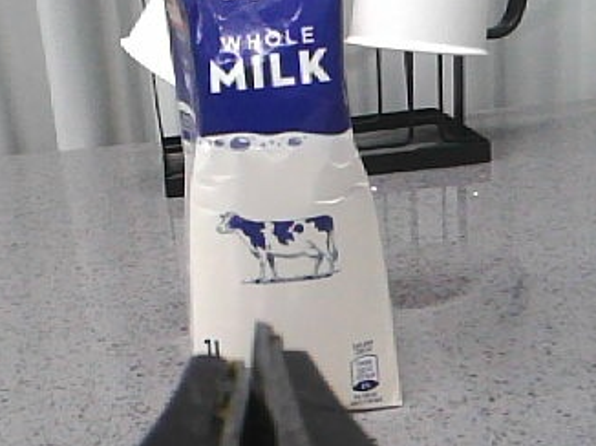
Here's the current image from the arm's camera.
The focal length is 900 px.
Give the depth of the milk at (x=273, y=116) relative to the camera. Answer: 0.277 m from the camera.
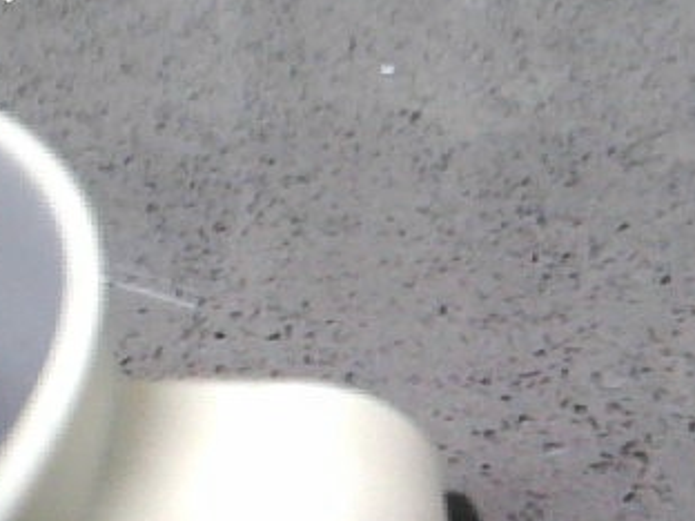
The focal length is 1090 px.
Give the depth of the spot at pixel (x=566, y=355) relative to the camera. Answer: 0.202 m from the camera.
